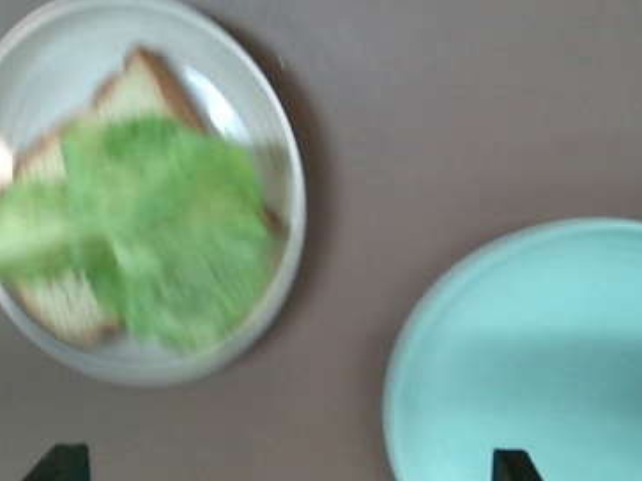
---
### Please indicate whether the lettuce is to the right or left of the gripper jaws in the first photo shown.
left

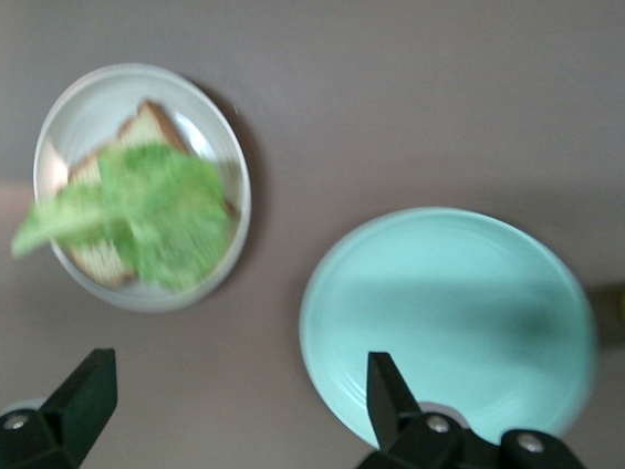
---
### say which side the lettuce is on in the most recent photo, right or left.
left

